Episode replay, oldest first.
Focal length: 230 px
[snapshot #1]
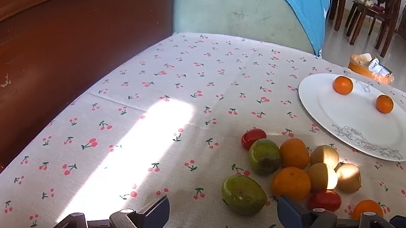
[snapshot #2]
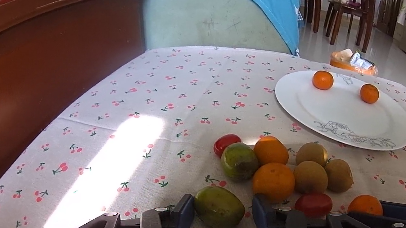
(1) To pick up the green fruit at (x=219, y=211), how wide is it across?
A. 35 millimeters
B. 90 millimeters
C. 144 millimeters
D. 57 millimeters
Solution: A
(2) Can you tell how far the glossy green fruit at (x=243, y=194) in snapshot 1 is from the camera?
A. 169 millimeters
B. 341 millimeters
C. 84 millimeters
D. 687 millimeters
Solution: A
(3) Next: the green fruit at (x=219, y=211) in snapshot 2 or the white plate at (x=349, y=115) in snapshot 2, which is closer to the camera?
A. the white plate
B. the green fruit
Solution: B
